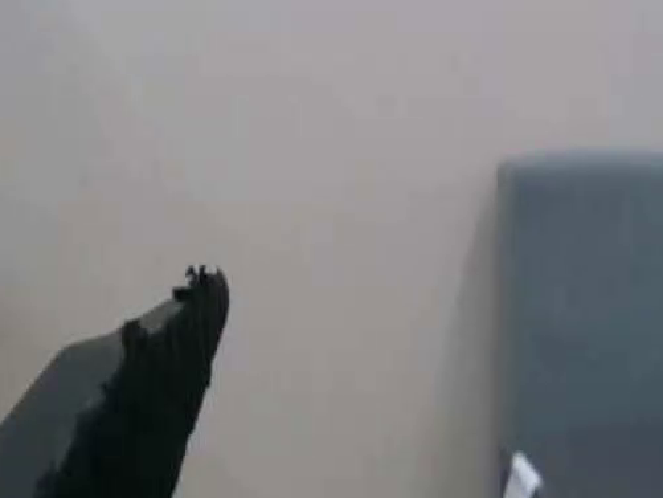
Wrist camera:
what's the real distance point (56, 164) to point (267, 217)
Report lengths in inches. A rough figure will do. 13
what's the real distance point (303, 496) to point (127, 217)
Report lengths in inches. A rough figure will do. 18
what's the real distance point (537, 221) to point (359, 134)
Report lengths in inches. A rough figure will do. 12
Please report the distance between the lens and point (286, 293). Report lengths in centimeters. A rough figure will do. 109
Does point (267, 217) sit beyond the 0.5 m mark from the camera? yes
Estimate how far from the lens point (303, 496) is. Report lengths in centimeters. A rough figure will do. 112
